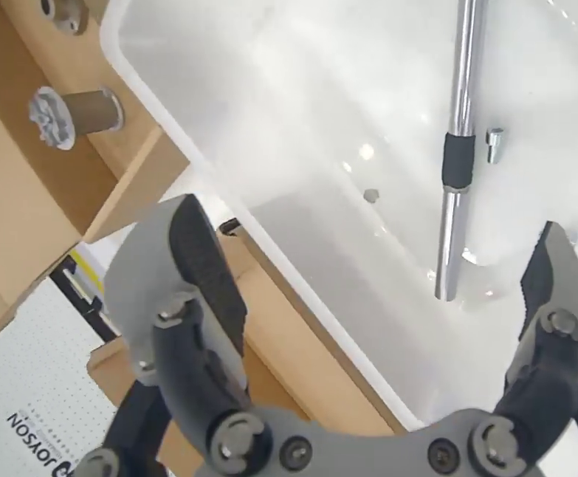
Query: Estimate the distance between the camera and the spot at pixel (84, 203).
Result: around 40.2 centimetres
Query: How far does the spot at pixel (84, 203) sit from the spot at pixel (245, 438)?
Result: around 40.3 centimetres
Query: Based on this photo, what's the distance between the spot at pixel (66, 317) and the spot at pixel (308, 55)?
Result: around 228.6 centimetres
